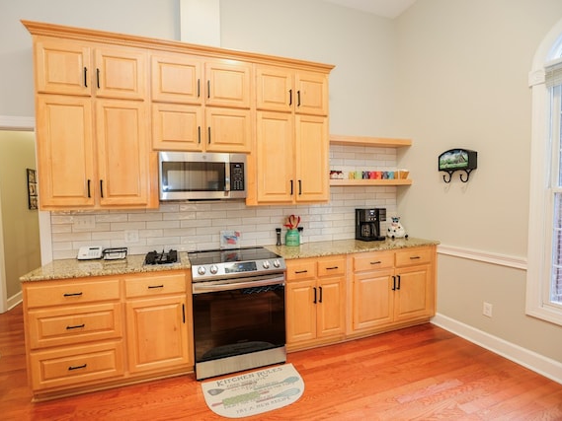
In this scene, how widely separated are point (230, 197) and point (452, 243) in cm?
232

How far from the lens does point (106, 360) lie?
2112mm

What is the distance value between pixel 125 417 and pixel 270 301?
4.08ft

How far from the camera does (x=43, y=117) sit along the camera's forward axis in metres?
2.09

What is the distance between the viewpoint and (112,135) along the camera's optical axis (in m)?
2.25

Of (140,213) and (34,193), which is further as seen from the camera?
(34,193)

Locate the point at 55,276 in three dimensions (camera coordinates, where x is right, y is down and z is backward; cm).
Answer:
(-154, 45, -196)

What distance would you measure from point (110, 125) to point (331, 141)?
82.5 inches

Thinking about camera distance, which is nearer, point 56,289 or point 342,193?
point 56,289

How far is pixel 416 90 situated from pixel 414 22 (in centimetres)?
78

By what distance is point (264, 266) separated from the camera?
7.96 feet

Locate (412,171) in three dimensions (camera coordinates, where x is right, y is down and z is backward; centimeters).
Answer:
(153, -46, -355)

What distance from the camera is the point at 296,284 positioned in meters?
2.62

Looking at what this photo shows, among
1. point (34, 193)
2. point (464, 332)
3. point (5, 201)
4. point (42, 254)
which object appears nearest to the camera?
point (42, 254)

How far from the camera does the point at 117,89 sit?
7.38 ft

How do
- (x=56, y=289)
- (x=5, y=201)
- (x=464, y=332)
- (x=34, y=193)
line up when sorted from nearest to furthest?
(x=56, y=289), (x=464, y=332), (x=5, y=201), (x=34, y=193)

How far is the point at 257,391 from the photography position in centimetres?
215

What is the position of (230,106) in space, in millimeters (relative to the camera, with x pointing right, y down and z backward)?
(-443, -900, -2556)

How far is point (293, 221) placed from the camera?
3.16 meters

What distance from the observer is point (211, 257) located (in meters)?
2.51

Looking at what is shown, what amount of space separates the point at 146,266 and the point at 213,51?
6.03 ft

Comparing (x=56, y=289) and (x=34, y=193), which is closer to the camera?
(x=56, y=289)

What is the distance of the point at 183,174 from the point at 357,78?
2415 mm
